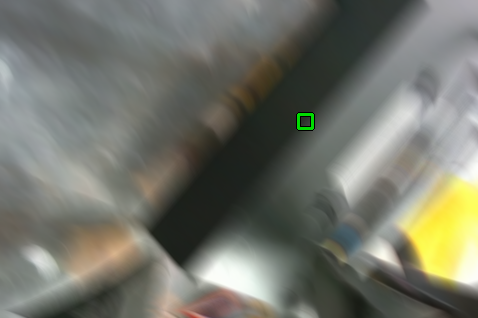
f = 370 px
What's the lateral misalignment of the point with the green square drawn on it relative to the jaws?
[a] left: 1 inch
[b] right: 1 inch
b
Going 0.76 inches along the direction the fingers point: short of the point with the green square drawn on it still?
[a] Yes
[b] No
b
